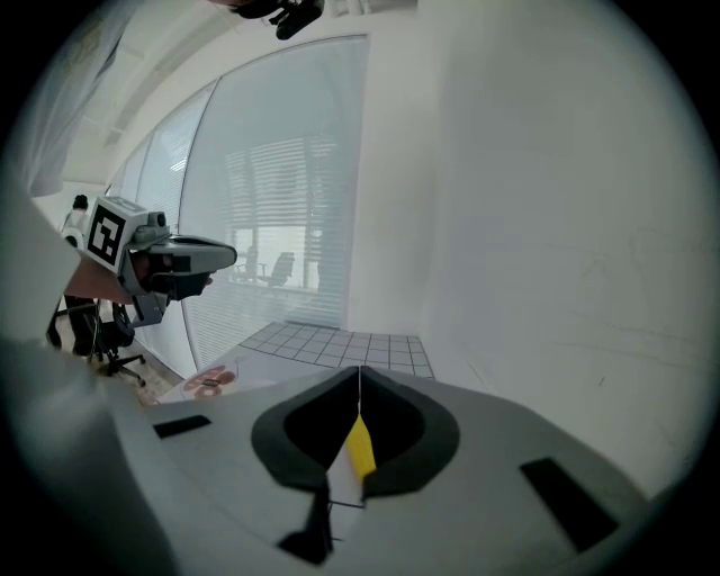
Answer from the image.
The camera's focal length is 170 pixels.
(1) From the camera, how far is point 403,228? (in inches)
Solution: Approximately 21.7 in.
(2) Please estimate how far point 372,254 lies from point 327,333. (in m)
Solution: ~0.327 m
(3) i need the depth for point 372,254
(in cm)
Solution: The depth is 58.0 cm.
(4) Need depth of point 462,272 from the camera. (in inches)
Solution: The depth is 12.8 in.
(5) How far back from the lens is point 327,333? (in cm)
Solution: 60.1 cm.
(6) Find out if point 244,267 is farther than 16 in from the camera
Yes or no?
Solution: Yes.
